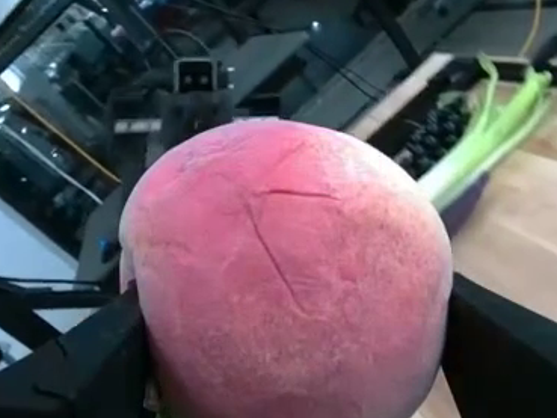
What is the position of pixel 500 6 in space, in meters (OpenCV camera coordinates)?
(1.340, -1.226, 3.012)

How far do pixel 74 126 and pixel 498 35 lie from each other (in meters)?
2.84

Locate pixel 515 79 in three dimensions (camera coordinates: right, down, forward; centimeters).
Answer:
(31.3, -17.2, 66.1)

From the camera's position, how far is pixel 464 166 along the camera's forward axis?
0.56m

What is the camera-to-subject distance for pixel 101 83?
3.52 metres

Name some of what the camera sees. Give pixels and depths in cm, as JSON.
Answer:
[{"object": "fruit", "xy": [284, 295], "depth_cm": 8.0}]

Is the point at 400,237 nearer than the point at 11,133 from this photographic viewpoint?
Yes

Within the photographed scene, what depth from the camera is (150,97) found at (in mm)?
525

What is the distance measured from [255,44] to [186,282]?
1350 millimetres

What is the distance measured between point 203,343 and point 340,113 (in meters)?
3.35

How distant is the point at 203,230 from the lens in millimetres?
83

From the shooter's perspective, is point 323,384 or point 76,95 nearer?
point 323,384

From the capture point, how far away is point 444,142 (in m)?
0.62

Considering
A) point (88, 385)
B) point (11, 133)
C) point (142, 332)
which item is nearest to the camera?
point (88, 385)

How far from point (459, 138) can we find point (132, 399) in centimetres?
61.5

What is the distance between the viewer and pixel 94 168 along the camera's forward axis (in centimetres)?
361.4

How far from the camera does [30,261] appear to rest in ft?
10.97

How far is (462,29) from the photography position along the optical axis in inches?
123.54
